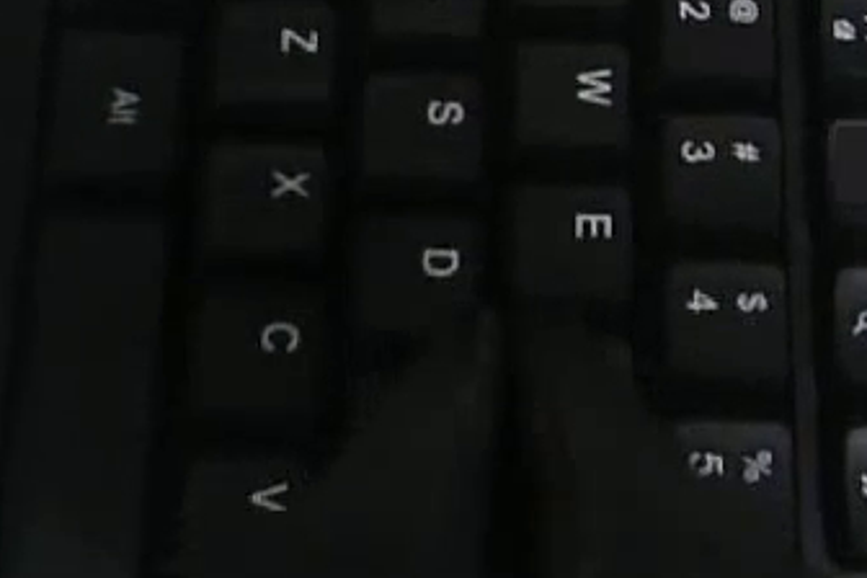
> how far do the fingers have to go forward to get to the keyboard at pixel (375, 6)
[cm] Just the number.
6
> Gripper vs the keyboard in the camera picture: move up or move down to point straight at it?
up
> The keyboard — left of the gripper or not? Write 1 for yes and 0 for no.
1
